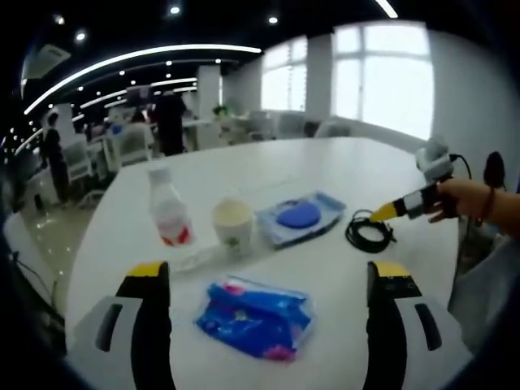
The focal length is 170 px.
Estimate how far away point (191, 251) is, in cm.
28.3
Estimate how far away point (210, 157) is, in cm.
80.8
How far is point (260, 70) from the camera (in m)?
3.884
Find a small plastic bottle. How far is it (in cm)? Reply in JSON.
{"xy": [168, 210], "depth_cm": 19.5}
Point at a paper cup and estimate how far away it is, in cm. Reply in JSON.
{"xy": [231, 214], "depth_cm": 26.5}
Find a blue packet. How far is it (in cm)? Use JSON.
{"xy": [264, 321], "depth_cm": 16.2}
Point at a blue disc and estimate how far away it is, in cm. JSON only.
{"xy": [302, 215], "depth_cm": 37.6}
